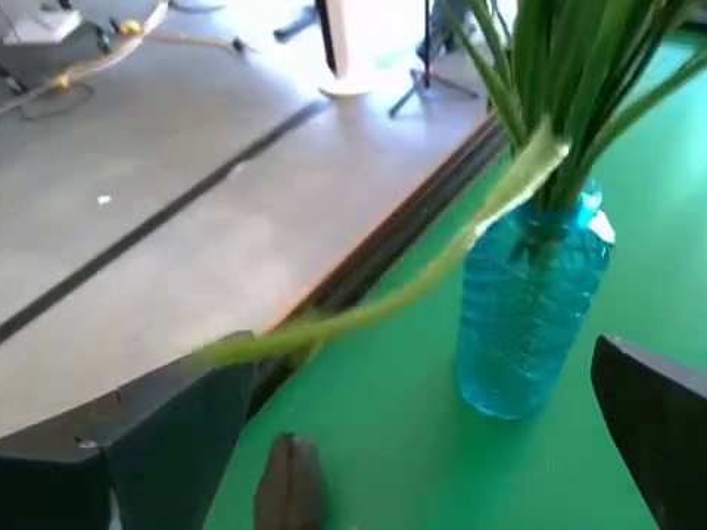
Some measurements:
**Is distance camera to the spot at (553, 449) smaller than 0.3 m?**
Yes

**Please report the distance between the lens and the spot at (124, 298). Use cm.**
Approximately 150 cm

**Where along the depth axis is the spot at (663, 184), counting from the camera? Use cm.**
Approximately 35 cm

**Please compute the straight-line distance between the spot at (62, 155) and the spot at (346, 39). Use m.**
Approximately 1.30 m

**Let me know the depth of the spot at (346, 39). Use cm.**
Approximately 207 cm

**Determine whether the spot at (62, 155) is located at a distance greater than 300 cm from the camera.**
No

